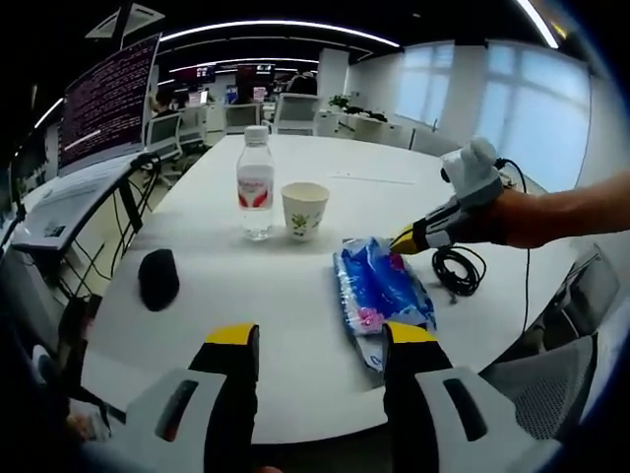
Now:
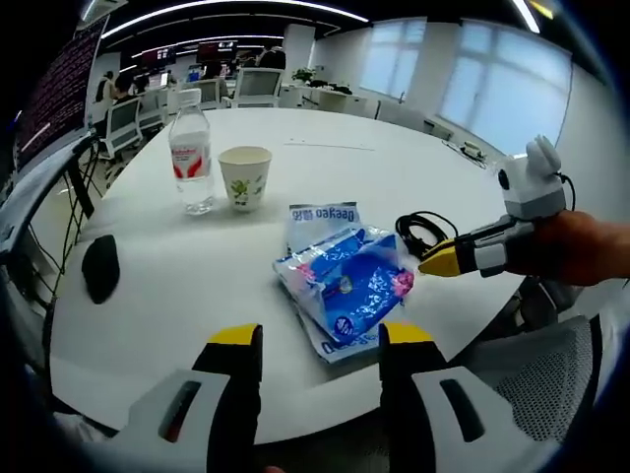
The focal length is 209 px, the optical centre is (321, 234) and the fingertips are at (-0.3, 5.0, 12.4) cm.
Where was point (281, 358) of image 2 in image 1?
[329, 371]
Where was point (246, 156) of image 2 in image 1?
[307, 193]
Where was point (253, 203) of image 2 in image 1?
[310, 235]
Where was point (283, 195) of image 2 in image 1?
[334, 228]
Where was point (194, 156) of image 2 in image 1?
[261, 189]
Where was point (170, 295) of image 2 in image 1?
[231, 311]
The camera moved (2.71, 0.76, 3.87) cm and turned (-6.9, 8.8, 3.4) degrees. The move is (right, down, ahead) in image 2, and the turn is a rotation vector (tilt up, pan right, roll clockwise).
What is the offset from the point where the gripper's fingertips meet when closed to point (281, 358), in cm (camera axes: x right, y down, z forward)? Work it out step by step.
Match in image 1: (329, 371)
Lens distortion: too large to triangulate
Depth by eye ≈ 15.8 cm
Right of the camera ≈ -3.5 cm
Down from the camera ≈ 10.8 cm
Offset = (right, down, depth) − fingertips = (-3.5, 10.8, 15.8) − (-0.3, 5.0, 12.4) = (-3.2, 5.8, 3.4) cm
Would closing now pinch that exact spot? no
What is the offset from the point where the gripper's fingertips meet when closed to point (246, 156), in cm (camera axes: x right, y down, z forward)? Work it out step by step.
Match in image 1: (307, 193)
Lens distortion: too large to triangulate
Depth by eye ≈ 27.3 cm
Right of the camera ≈ -10.8 cm
Down from the camera ≈ -11.3 cm
Offset = (right, down, depth) − fingertips = (-10.8, -11.3, 27.3) − (-0.3, 5.0, 12.4) = (-10.5, -16.3, 14.9) cm
Would closing now pinch that exact spot? no
